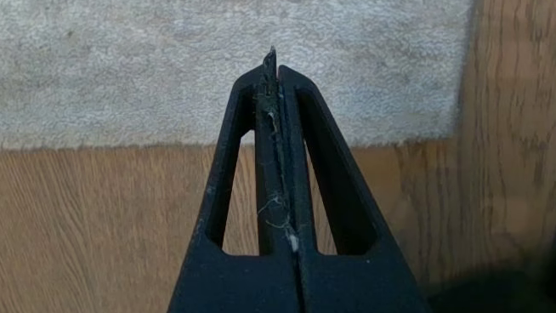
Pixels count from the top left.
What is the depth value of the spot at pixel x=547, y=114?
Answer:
Around 52.3cm.
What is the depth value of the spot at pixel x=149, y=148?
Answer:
Around 51.7cm.
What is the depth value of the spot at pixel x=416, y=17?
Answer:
Around 46.0cm.
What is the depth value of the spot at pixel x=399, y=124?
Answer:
Around 50.2cm.
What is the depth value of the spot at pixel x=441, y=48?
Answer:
Around 47.4cm.
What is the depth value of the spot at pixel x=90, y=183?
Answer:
Around 53.2cm.
